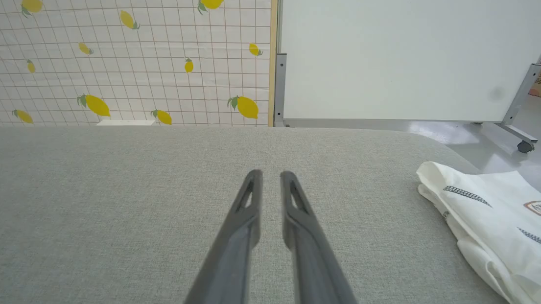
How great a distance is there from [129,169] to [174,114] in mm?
695

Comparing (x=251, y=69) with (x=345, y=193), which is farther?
(x=251, y=69)

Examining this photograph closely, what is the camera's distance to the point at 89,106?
92.4cm

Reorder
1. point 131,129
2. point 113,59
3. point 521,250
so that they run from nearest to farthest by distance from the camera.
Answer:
point 521,250 → point 131,129 → point 113,59

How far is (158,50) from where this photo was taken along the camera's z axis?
82.1cm

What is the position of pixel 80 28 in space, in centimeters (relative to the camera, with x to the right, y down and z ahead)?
(-63.9, -41.8, 77.4)

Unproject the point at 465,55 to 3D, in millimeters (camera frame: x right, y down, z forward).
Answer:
(811, -404, 1007)

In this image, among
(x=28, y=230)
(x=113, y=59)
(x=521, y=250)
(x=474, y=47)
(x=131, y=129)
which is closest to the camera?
(x=521, y=250)

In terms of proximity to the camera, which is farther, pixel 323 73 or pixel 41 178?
pixel 323 73

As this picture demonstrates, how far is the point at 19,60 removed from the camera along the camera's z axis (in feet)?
2.689

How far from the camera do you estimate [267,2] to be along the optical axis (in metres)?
0.756

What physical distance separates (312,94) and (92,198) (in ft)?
3.149

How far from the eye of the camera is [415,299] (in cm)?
18.4

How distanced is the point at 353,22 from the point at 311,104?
14.05 inches

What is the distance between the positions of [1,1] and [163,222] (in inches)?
42.46

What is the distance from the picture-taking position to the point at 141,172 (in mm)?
302

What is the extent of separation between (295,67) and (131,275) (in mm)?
971

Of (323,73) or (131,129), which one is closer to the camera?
(131,129)

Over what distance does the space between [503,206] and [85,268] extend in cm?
39.4

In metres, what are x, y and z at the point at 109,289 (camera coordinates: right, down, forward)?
(-0.125, 0.107, 0.179)

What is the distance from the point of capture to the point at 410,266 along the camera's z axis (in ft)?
0.685

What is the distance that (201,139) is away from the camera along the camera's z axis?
0.383 meters

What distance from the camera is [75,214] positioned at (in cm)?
23.8
